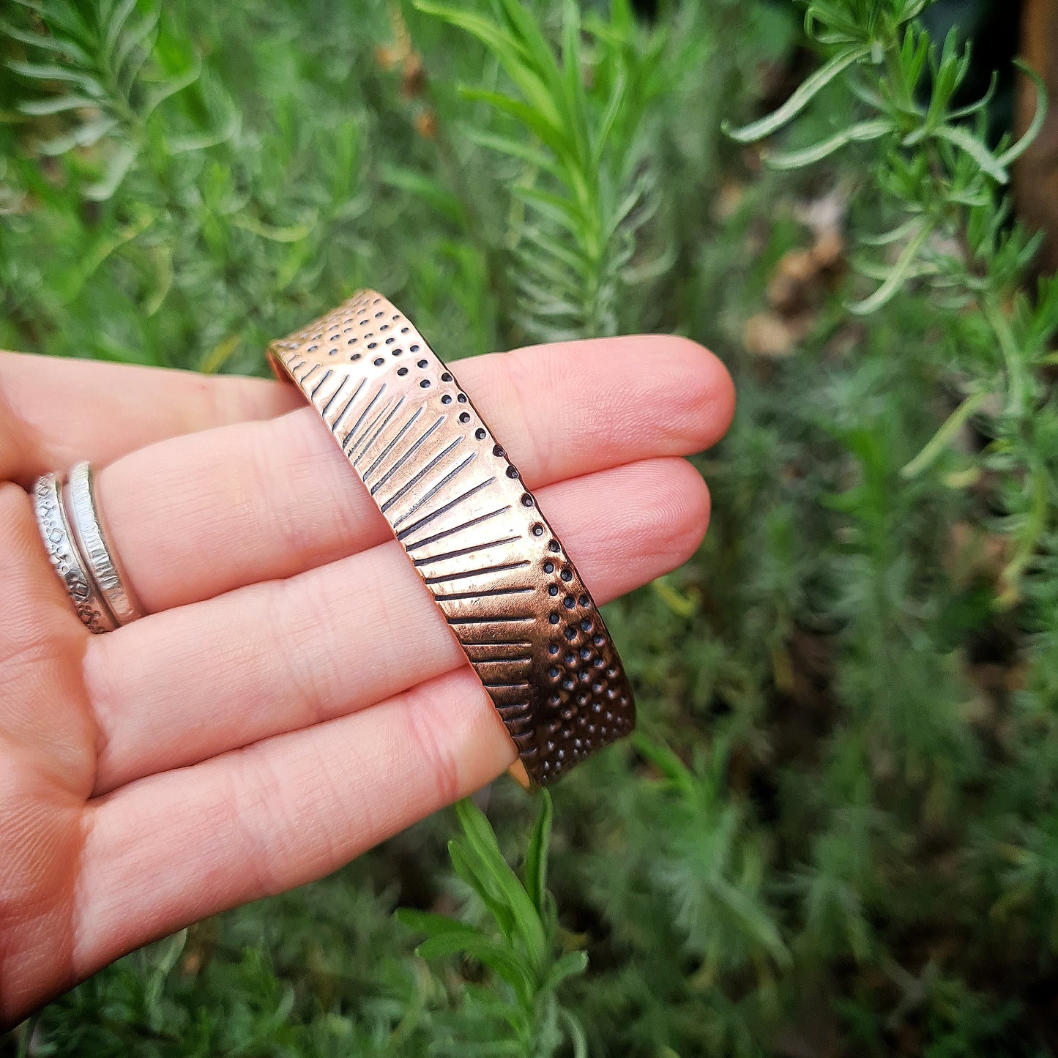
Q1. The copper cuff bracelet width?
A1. 1.6 cm

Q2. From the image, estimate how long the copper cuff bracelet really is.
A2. 6.0 cm

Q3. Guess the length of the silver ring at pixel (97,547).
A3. 2.0 cm

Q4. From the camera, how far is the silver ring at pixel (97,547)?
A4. 14.2 cm

